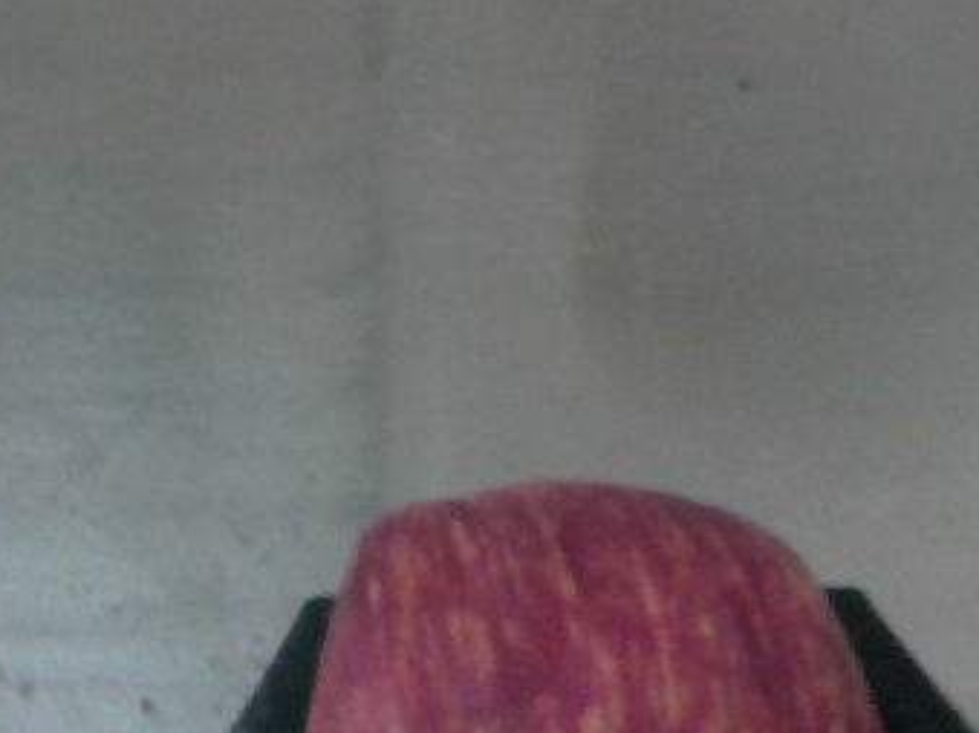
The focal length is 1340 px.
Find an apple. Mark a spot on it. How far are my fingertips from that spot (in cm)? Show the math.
Where the fingertips would meet: pixel (579, 665), depth ≈ 16.0 cm
Apple: pixel (584, 676), depth ≈ 12.3 cm
Ahead = object depth - fingertip depth = 12.3 - 16.0 = -3.7 cm
Right of the fingertips ≈ -0.2 cm
Down from the fingertips ≈ -1.2 cm
Total distance = √(ahead² + right² + down²) = √((-3.7)² + (-0.2)² + (-1.2)²) = 3.9 cm
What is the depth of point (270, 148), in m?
0.230
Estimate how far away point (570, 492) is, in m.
0.153
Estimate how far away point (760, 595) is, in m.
0.136
